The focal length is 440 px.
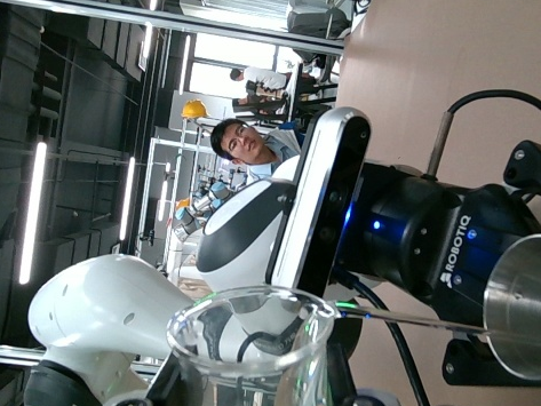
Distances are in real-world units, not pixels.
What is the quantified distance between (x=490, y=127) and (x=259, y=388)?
444mm

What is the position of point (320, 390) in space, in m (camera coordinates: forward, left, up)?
(0.137, -0.016, -0.059)

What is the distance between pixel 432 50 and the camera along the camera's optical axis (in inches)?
26.30

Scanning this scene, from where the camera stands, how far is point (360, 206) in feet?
1.005

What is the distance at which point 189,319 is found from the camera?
152mm

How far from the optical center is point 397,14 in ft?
2.928

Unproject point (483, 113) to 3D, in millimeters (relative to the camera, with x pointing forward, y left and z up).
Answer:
(490, -241, 101)

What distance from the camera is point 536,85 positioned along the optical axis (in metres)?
0.398

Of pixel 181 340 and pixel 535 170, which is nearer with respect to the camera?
pixel 181 340

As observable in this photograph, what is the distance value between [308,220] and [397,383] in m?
0.459

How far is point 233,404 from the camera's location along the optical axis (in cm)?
12.7

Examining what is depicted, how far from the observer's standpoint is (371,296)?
0.884 feet

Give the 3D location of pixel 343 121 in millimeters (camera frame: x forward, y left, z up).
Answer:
(262, -44, 48)

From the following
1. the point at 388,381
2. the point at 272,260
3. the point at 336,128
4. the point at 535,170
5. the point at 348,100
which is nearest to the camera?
the point at 535,170

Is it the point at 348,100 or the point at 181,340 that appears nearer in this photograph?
the point at 181,340

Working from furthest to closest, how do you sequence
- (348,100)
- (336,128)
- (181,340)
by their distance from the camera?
(348,100), (336,128), (181,340)

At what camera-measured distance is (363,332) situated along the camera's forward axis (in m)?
0.817

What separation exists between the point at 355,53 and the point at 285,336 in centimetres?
123.8

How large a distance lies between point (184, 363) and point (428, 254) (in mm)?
188

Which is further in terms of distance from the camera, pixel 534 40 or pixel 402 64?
pixel 402 64

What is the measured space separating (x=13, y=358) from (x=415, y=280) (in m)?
1.658

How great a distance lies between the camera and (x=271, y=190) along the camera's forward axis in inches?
15.00
